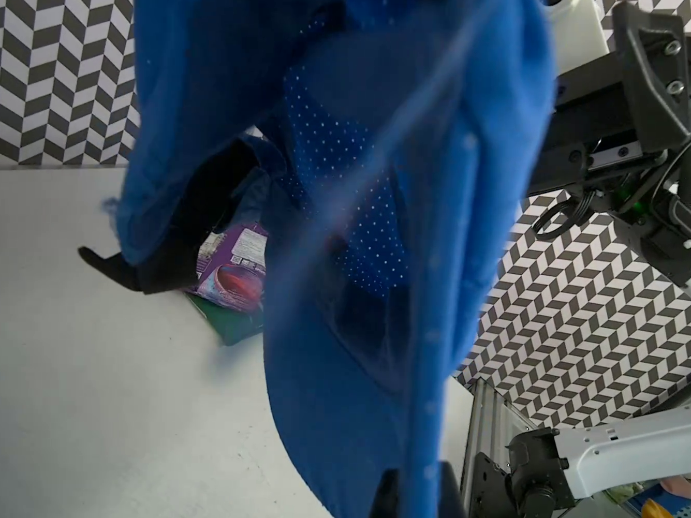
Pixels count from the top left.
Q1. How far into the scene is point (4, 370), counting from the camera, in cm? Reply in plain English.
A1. Point (4, 370) is at a depth of 32.4 centimeters.

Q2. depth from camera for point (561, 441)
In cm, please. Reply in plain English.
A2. The range from the camera to point (561, 441) is 39.3 centimeters.

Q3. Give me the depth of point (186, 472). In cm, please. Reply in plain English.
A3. Measured from the camera, point (186, 472) is 32.7 centimeters away.

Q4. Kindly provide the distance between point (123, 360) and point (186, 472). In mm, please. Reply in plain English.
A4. The real-world distance between point (123, 360) and point (186, 472) is approximately 128 millimeters.

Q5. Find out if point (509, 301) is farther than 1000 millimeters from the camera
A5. nope

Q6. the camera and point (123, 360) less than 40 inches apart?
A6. yep

